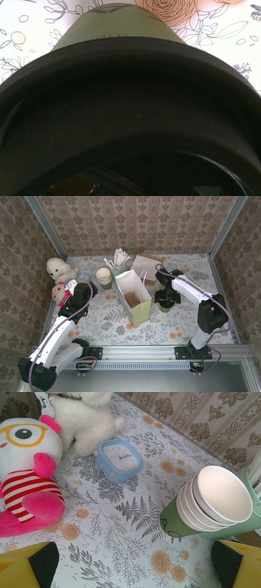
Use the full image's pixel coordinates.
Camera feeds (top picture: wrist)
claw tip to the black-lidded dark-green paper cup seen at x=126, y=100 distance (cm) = 4
